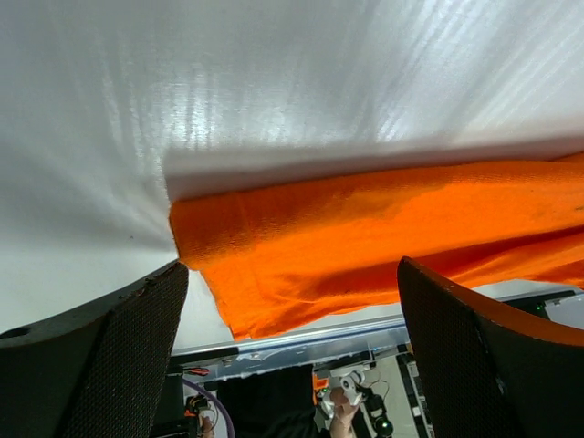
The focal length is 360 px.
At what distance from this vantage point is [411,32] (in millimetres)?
74

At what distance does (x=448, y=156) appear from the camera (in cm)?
12.4

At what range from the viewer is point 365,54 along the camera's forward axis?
0.077m

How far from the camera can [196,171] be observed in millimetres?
103

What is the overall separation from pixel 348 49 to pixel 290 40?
0.51 inches

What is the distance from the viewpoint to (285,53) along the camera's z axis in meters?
0.073

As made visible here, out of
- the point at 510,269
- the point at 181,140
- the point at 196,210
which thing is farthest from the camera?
the point at 510,269

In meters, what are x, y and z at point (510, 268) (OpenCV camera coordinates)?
(0.138, 0.030, 0.227)

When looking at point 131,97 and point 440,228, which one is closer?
point 131,97

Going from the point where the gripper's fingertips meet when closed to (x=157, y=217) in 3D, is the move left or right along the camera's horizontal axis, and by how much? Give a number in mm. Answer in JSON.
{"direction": "left", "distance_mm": 46}

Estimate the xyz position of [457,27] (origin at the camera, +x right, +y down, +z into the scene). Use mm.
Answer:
(34, -41, 75)

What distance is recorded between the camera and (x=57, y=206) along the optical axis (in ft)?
0.347

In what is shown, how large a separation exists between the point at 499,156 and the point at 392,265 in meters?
0.103

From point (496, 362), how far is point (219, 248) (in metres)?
0.079

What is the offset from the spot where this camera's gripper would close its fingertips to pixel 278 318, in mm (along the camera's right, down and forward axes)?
(-10, 49, 100)

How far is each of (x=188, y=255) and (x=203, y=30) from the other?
0.217 ft

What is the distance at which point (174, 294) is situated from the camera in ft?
0.433

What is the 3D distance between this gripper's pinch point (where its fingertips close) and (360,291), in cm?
8.4

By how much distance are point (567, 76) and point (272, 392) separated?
3.879ft

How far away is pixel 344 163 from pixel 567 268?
1.172 ft

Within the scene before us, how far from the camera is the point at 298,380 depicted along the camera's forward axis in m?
1.174

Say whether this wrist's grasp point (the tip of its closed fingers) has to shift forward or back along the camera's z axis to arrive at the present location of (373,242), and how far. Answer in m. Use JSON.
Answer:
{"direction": "forward", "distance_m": 0.028}

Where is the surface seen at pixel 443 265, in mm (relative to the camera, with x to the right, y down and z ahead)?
(93, 27, 221)

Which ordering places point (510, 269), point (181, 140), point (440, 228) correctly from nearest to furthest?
1. point (181, 140)
2. point (440, 228)
3. point (510, 269)

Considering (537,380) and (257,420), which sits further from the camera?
(257,420)

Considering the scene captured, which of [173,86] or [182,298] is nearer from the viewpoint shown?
[173,86]

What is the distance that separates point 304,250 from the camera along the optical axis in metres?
0.168
